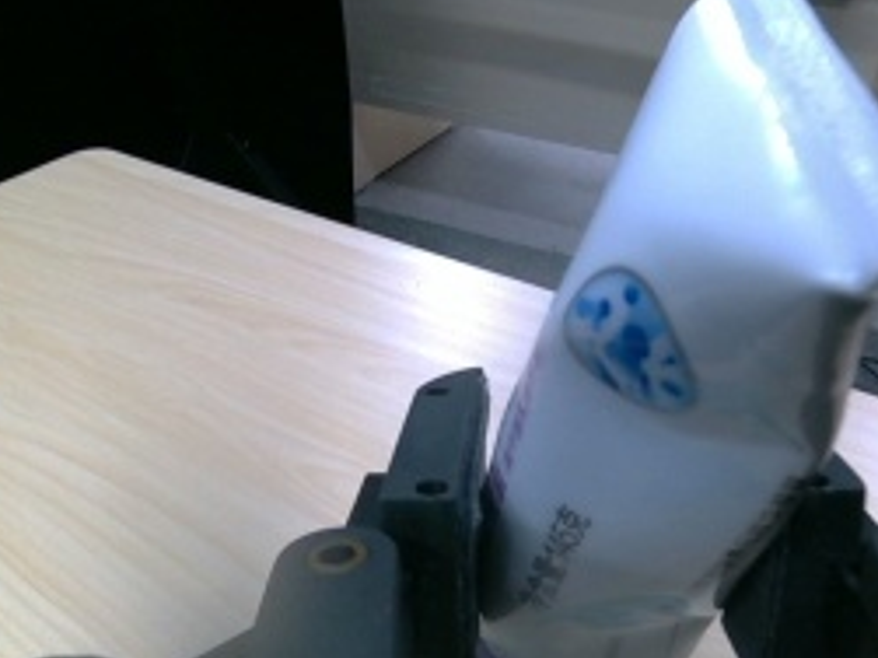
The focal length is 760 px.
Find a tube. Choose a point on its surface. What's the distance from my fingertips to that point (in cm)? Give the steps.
Where the fingertips would meet: at (580, 428), depth ≈ 11.2 cm
Tube: at (690, 439), depth ≈ 6.8 cm
Ahead = object depth - fingertip depth = 6.8 - 11.2 = -4.4 cm
Right of the fingertips ≈ 0.6 cm
Down from the fingertips ≈ -0.2 cm
Distance = √(ahead² + right² + down²) = √((-4.4)² + 0.6² + (-0.2)²) = 4.4 cm
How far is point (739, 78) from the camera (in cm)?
6.1
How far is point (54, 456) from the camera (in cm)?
36.1
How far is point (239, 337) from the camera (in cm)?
42.8
